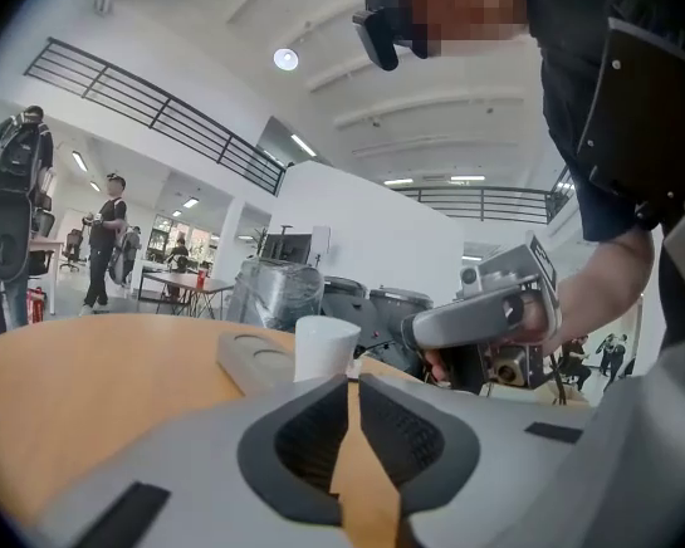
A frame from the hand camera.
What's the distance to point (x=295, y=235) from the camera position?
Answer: 4.12 meters
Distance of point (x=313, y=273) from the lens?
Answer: 1.90 meters
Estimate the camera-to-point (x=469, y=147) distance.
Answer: 5.87 meters
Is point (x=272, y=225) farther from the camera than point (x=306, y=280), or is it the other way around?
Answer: point (x=272, y=225)
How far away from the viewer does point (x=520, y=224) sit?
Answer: 3.55 meters
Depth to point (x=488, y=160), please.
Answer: 5.99 meters
